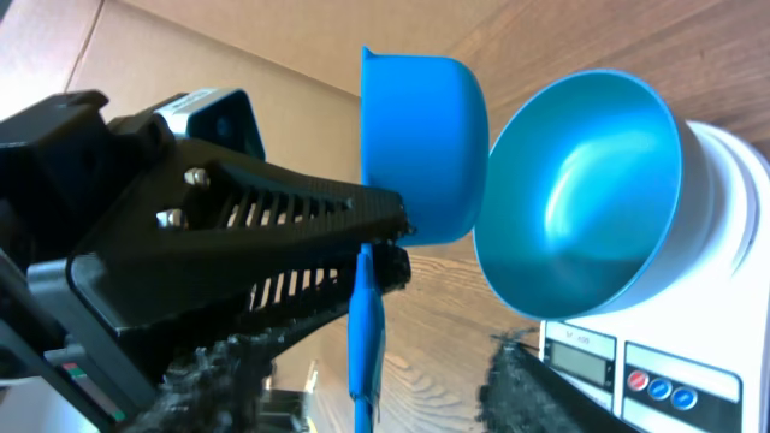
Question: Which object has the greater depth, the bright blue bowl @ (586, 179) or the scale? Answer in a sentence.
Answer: Comparing the bright blue bowl @ (586, 179) with the scale, the object at greater depth is the bright blue bowl.

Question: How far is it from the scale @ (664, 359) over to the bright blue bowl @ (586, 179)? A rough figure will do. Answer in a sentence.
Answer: In the real scene, the scale @ (664, 359) and the bright blue bowl @ (586, 179) are separated by 14 cm, point to point.

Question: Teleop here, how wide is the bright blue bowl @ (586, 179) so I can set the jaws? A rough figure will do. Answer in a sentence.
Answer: The breadth of the bright blue bowl @ (586, 179) is about 16 cm.

